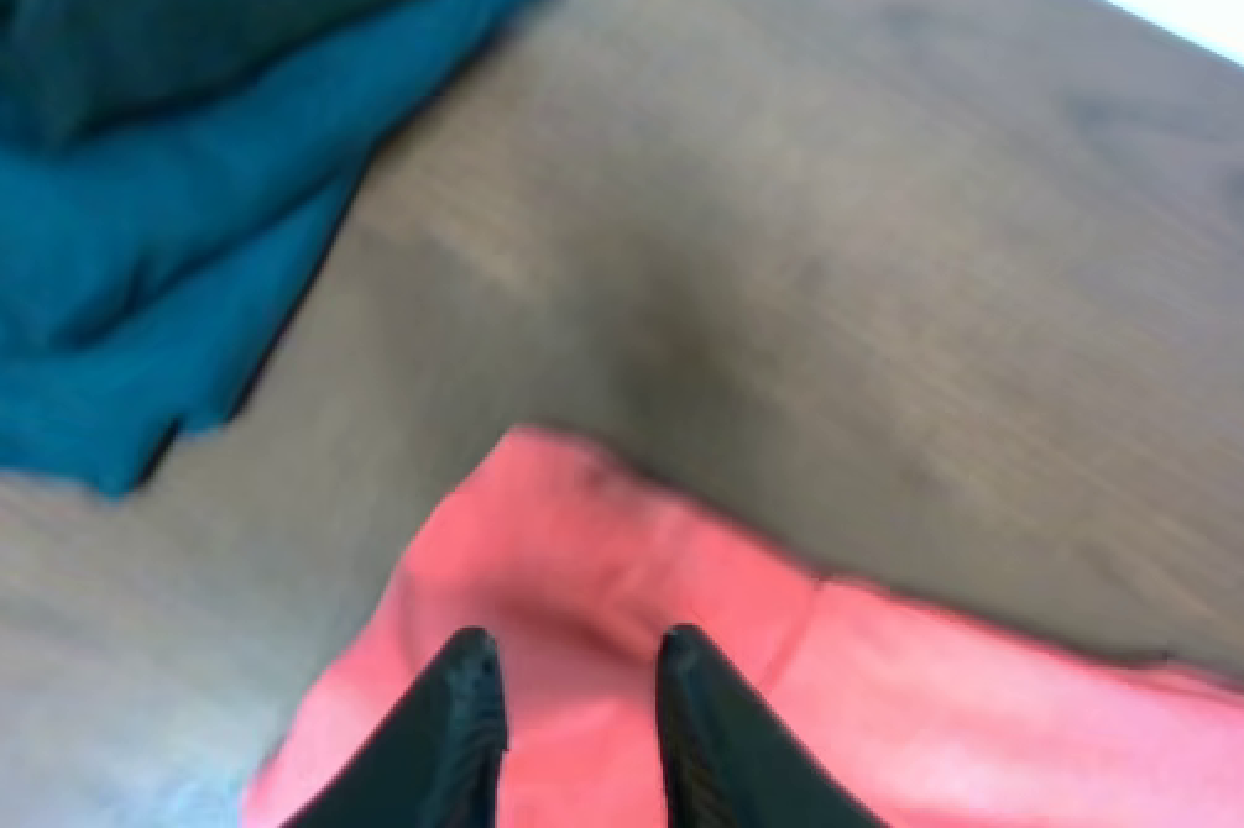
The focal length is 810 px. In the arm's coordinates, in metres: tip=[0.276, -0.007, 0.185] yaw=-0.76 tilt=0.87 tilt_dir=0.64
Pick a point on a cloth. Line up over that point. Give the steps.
Cloth: at (973, 730)
Where the gripper would land: (461, 701)
Gap right in the image ≈ 0.177 m
Gap up in the image ≈ -0.007 m
Image right, in the arm's axes = (cos(yaw), sin(yaw)) = (cos(-0.76), sin(-0.76)) = (0.725, -0.689)
Image up, in the arm's axes = (-sin(yaw), cos(yaw)) = (0.689, 0.725)
Move = gap right × image right + gap up × image up = 0.177 × (0.725, -0.689) + (-0.007) × (0.689, 0.725) = (0.124, -0.127) m
Goal = tip + move = (0.276, -0.007) + (0.124, -0.127) = (0.400, -0.134) m
Distance to move = √(0.124² + (-0.127)²) = 0.177 m
Lined up to begin with (within 0.02 m)? 0.177 ≥ 0.02, so no
